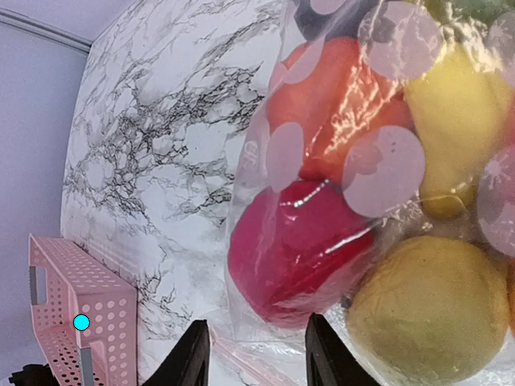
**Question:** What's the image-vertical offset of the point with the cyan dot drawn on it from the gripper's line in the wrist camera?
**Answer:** Down by 0.127 metres

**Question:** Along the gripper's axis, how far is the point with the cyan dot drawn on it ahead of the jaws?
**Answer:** Roughly 0.077 metres

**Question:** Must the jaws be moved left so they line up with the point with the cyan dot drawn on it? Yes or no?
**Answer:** Yes

